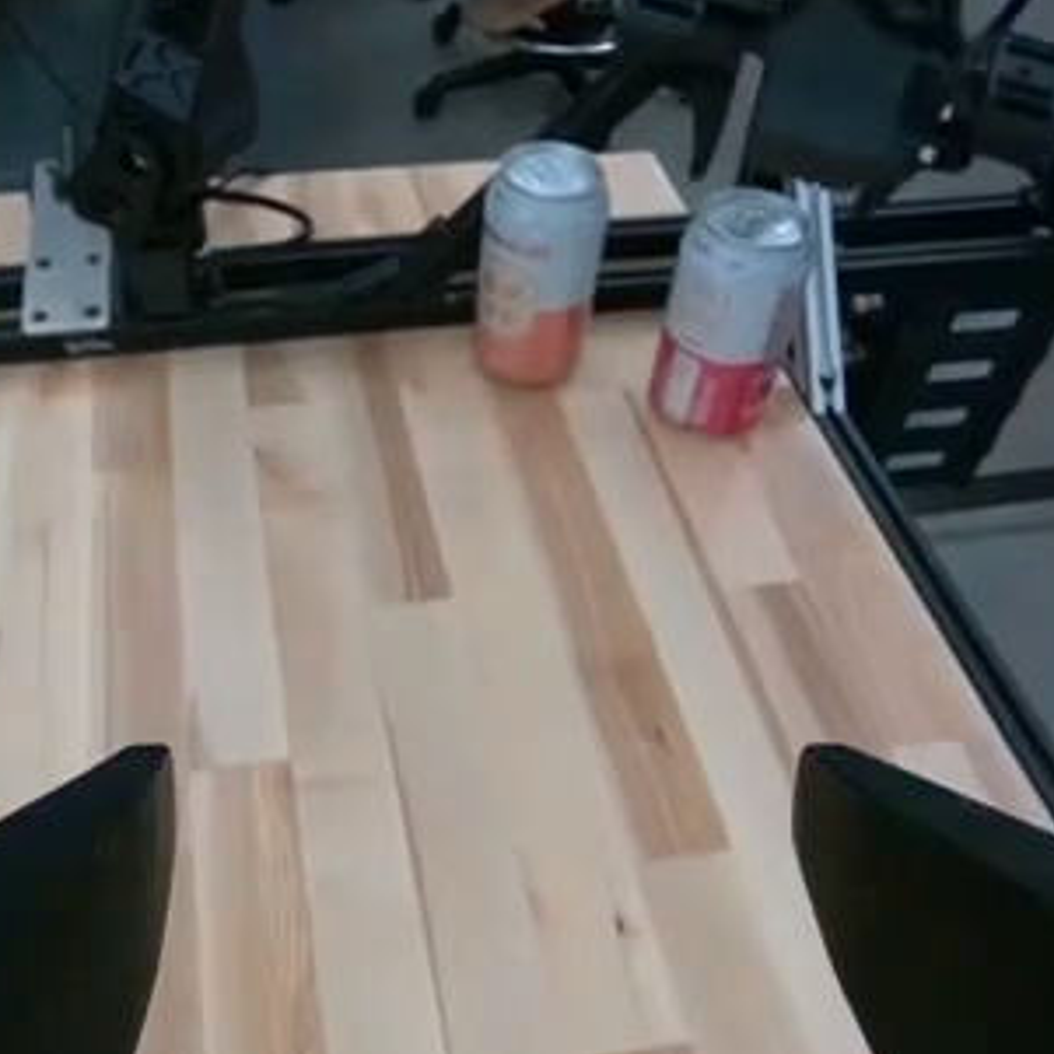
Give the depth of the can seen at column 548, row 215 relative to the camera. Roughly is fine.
60 cm

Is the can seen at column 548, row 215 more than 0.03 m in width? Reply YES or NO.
YES

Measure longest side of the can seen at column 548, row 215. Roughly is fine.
13 cm

